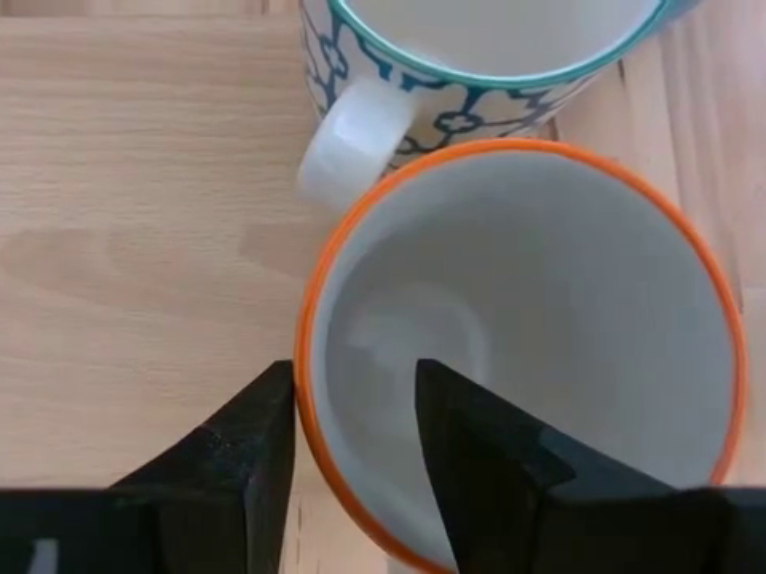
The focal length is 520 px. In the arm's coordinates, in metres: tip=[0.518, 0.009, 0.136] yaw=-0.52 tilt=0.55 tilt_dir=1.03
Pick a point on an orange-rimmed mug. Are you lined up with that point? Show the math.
Orange-rimmed mug: pixel (516, 265)
Going straight down, the gripper lands at: (349, 381)
Gap right in the picture ≈ 0.040 m
Gap up in the picture ≈ 0.029 m
Picture right, in the arm's axes = (cos(yaw), sin(yaw)) = (cos(-0.52), sin(-0.52)) = (0.868, -0.497)
Picture up, in the arm's axes = (-sin(yaw), cos(yaw)) = (0.497, 0.868)
Move = gap right × picture right + gap up × picture up = 0.040 × (0.868, -0.497) + 0.029 × (0.497, 0.868) = (0.049, 0.005) m
Target = tip + move = (0.518, 0.009) + (0.049, 0.005) = (0.567, 0.014) m
Distance to move = √(0.049² + 0.005²) = 0.049 m
Lined up (within 0.02 m)? 0.049 ≥ 0.02, so no
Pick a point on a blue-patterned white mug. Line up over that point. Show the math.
Blue-patterned white mug: pixel (438, 72)
Going straight down, the gripper lands at: (349, 381)
Gap right in the picture ≈ 0.014 m
Gap up in the picture ≈ 0.061 m
Picture right, in the arm's axes = (cos(yaw), sin(yaw)) = (cos(-0.52), sin(-0.52)) = (0.868, -0.497)
Picture up, in the arm's axes = (-sin(yaw), cos(yaw)) = (0.497, 0.868)
Move = gap right × picture right + gap up × picture up = 0.014 × (0.868, -0.497) + 0.061 × (0.497, 0.868) = (0.042, 0.046) m
Target = tip + move = (0.518, 0.009) + (0.042, 0.046) = (0.560, 0.055) m
Distance to move = √(0.042² + 0.046²) = 0.062 m
Lined up before the move (within 0.02 m)? 0.062 ≥ 0.02, so no
